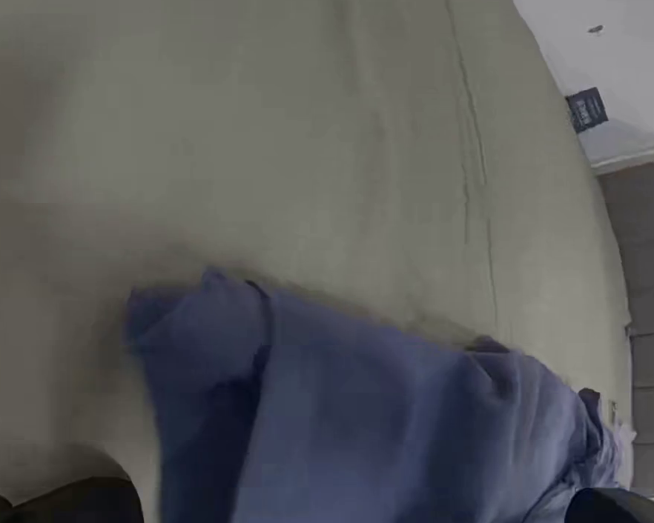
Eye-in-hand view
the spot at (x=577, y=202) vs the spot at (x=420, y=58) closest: the spot at (x=420, y=58)
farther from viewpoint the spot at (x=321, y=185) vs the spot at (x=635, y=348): the spot at (x=635, y=348)
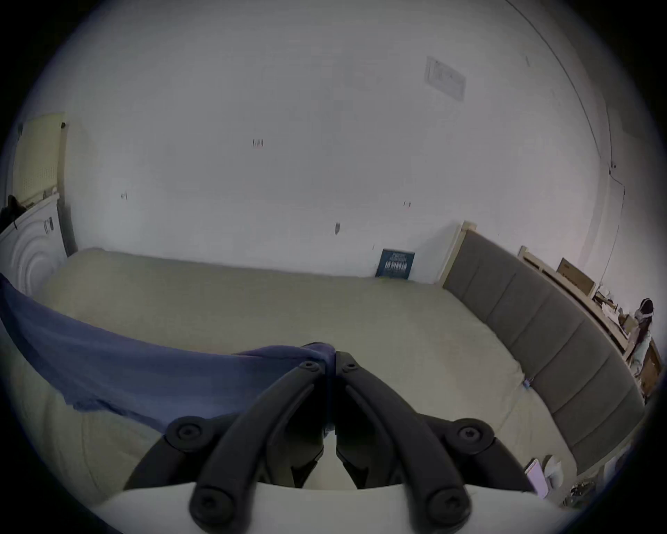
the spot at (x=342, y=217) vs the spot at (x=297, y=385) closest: the spot at (x=297, y=385)
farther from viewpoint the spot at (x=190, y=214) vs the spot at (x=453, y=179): the spot at (x=453, y=179)
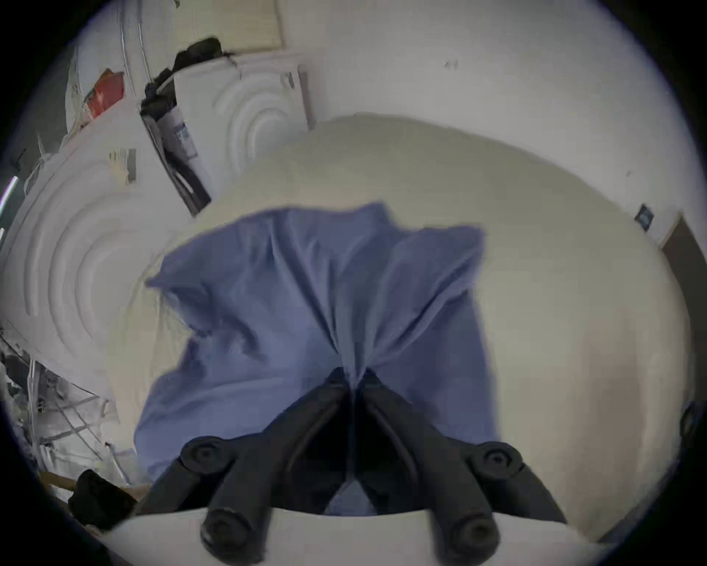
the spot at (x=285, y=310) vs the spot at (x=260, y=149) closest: the spot at (x=285, y=310)
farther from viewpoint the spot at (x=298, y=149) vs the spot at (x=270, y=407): the spot at (x=298, y=149)
